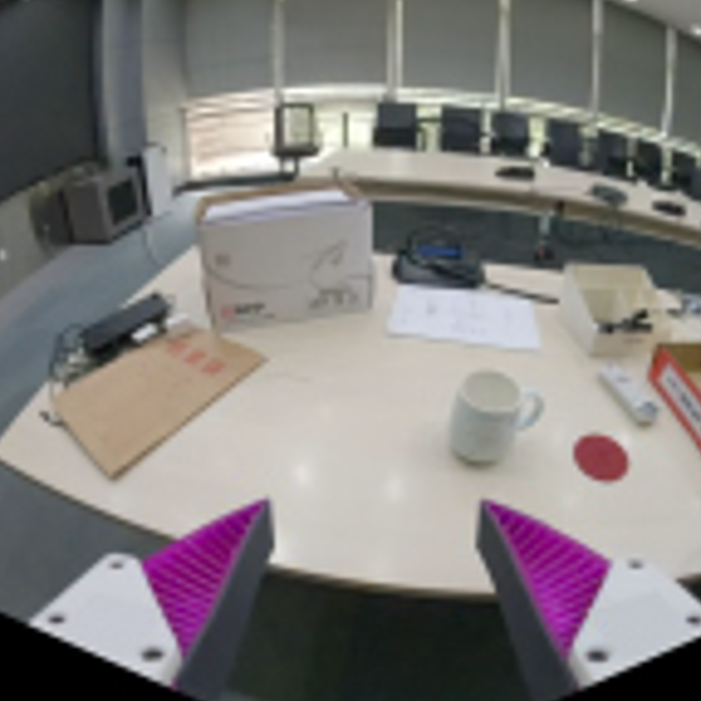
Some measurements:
How far does the camera sit from the pale table near [321, 428] in mm? Return JSON.
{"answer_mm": 599}
How far does the camera sit from the brown board near [154, 394] in mm? Return JSON.
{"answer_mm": 653}
How far does the camera sit from the red disc near [605, 453] in mm? Return JSON.
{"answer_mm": 526}
